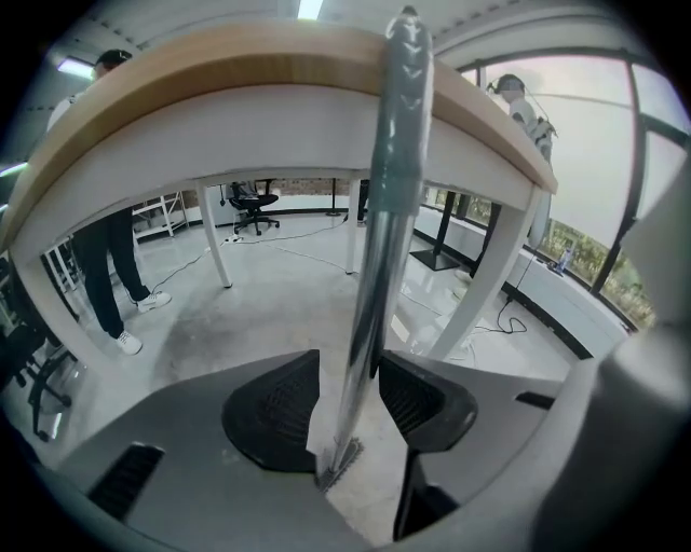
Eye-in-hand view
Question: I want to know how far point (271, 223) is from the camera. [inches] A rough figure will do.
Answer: 87 in.

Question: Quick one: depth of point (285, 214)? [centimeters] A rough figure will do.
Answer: 280 cm.

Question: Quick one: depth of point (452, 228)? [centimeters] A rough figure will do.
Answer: 159 cm.

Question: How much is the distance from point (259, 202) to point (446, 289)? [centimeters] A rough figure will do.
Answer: 212 cm.

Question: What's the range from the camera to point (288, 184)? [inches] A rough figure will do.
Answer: 101 in.

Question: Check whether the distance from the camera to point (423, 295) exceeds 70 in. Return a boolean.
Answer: False

